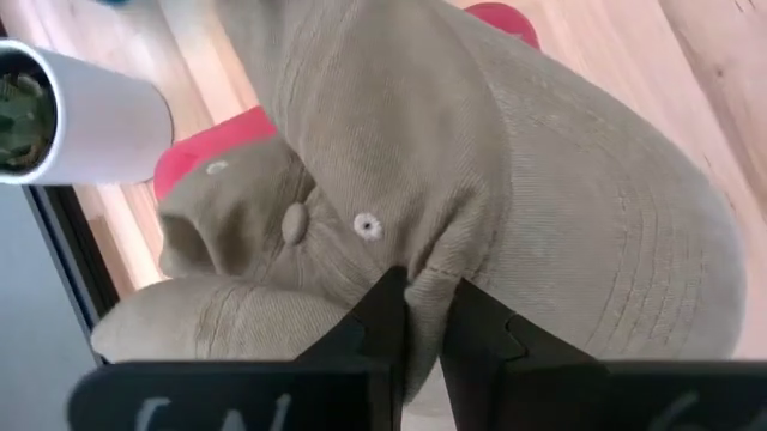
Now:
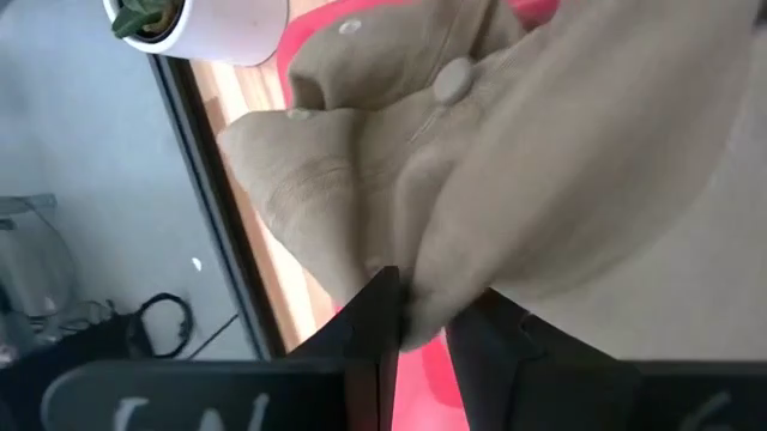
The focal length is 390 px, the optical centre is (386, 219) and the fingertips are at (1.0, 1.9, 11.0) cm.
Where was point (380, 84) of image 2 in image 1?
[249, 216]
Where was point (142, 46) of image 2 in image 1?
[10, 179]
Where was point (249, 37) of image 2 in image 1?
[133, 159]
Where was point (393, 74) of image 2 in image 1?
[259, 207]
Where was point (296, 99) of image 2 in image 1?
[167, 238]
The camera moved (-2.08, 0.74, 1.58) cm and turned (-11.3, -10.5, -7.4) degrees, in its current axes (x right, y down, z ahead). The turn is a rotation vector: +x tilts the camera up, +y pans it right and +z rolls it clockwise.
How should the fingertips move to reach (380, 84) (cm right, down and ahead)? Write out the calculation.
In image 1: (249, 216)
Lens distortion: small
Corrected for the turn = (249, 216) rotated by (11.3, 10.5, 7.4) degrees = (329, 127)
Shift in x = 329 - 380 = -51 px
Pixels from centre = 329 - 386 = -57 px
Depth = (focal length · move right - pixels from centre · move ahead) / shift = (390 · (-2.08) - (-57) · 1.58) / (-51) = (-811.2 - (-90.06)) / (-51) = -721.14 / (-51) = 14.1 cm
Right of the camera = (x - centre x) · depth / focal length = (380 - 386) · 14.1 / 390 = -0.2 cm
Down from the camera = (y - centre y) · depth / focal length = (84 - 219) · 14.1 / 390 = -4.9 cm
Offset = (right, down, depth) - fingertips = (-0.2, -4.9, 14.1) - (1.0, 1.9, 11.0) = (-1.2, -6.8, 3.1) cm
Between the fingers? no
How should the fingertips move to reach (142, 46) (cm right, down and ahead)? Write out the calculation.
In image 1: (10, 179)
Lens distortion: small, but the shift is too small to rely on once the turn is undone
Estimated depth ≈ 21.8 cm
Right of the camera ≈ -13.9 cm
Down from the camera ≈ -9.9 cm
Offset = (right, down, depth) - fingertips = (-13.9, -9.9, 21.8) - (1.0, 1.9, 11.0) = (-14.9, -11.8, 10.8) cm
Between the fingers? no
